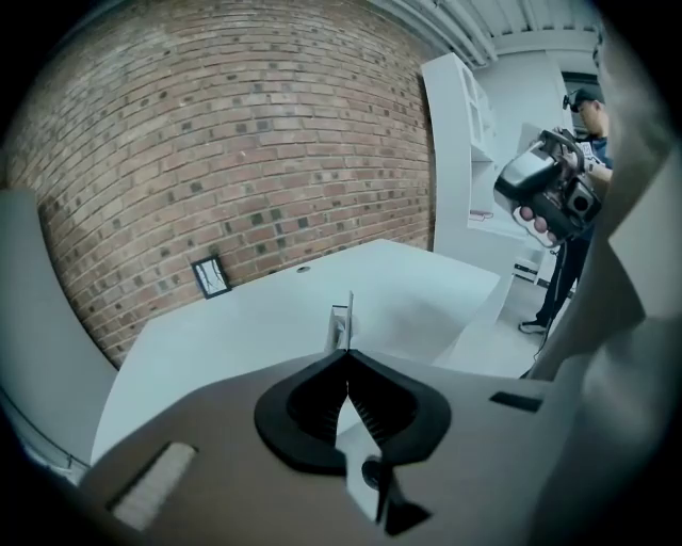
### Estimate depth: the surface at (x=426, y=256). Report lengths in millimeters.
611

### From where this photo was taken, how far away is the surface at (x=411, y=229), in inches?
42.8

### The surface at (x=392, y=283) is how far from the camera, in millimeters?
477

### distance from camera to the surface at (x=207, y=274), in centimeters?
50.6

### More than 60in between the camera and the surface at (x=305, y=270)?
no

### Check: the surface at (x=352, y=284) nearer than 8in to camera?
no

